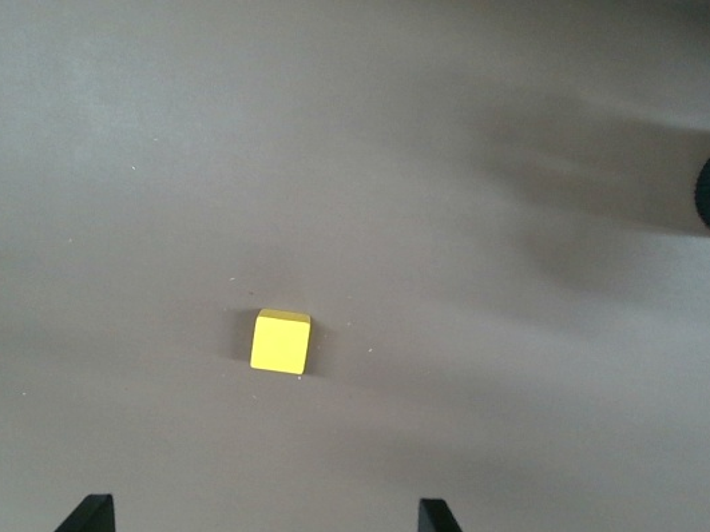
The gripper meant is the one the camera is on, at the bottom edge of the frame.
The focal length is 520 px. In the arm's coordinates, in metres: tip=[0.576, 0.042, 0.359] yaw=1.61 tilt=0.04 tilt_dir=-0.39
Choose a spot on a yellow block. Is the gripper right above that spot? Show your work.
Yellow block: at (280, 346)
Spot straight below the gripper: (296, 333)
Gap right in the image ~ -0.015 m
Gap up in the image ~ -0.012 m
Image right, in the arm's axes = (cos(yaw), sin(yaw)) = (cos(1.61), sin(1.61)) = (-0.039, 0.999)
Image up, in the arm's axes = (-sin(yaw), cos(yaw)) = (-0.999, -0.039)
Move = gap right * image right + gap up * image up = -0.015 * (-0.039, 0.999) + (-0.012) * (-0.999, -0.039) = (0.013, -0.015) m
Goal = tip + move = (0.576, 0.042) + (0.013, -0.015) = (0.589, 0.027) m
Length of the move = sqrt(0.013**2 + (-0.015)**2) = 0.01985 m
Lined up (within 0.02 m)? 0.01985 < 0.02, so yes
